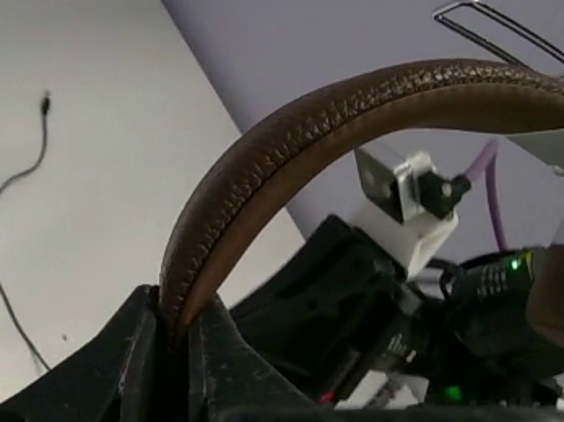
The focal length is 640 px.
> Check if point column 291, row 231 is closer to camera than point column 507, row 184.
no
> Check if point column 252, row 13 is closer to camera than point column 60, row 184.
no
> Check if point column 155, row 13 is closer to camera than point column 277, row 366.
no
> From where this photo was taken, how far away is point column 338, row 203? Reply in plain English.
Roughly 0.86 m.
> Measure how far point column 338, row 203 and point column 252, row 13 are from each other. Reply in plain English.
About 0.27 m, straight-line.
> Estimate, in the real 3D scene, the distance from point column 507, row 184 to point column 291, row 231. Reply in plain English.
Approximately 0.28 m.
